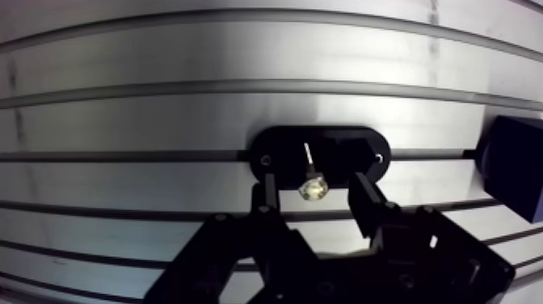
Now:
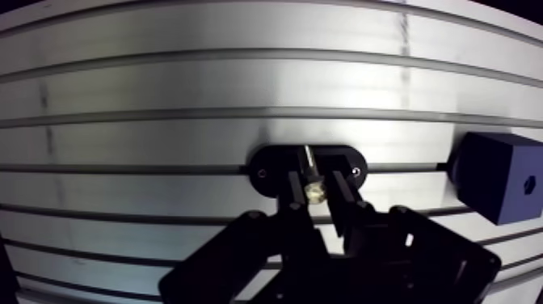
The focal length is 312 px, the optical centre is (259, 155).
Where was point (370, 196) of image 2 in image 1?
[393, 186]
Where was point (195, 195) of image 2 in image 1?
[187, 186]
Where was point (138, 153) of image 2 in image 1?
[118, 136]
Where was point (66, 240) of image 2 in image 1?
[44, 238]
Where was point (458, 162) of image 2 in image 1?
[488, 150]
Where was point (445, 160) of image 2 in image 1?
[474, 147]
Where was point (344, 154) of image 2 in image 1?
[365, 137]
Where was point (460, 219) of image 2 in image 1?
[487, 213]
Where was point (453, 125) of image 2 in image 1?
[484, 107]
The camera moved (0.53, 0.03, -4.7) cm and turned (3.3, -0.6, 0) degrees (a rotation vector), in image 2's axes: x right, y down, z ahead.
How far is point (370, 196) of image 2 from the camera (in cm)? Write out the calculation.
Same point in image 1: (393, 186)
Lens distortion: too large to triangulate
Depth ≈ 28.0 cm
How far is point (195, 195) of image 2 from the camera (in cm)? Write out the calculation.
Same point in image 1: (187, 186)
Lens distortion: small
Without the rotation = (187, 186) rotated by (-3.3, 0.6, 0) degrees = (190, 204)
Parallax in y = 204 − 195 = 9 px, too small to triangulate
Depth ≈ 27.6 cm
